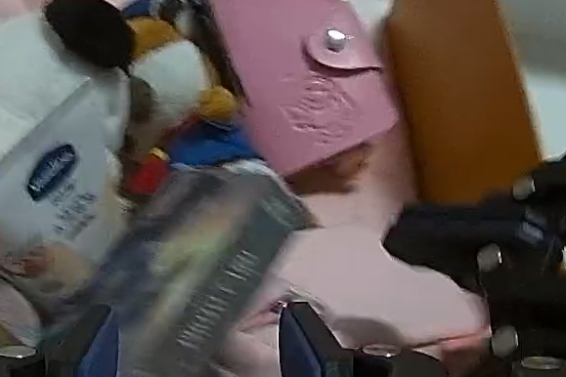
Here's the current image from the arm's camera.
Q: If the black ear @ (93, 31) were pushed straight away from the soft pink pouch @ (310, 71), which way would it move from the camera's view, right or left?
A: left
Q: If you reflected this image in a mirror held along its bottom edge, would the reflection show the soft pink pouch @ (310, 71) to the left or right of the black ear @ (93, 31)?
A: right
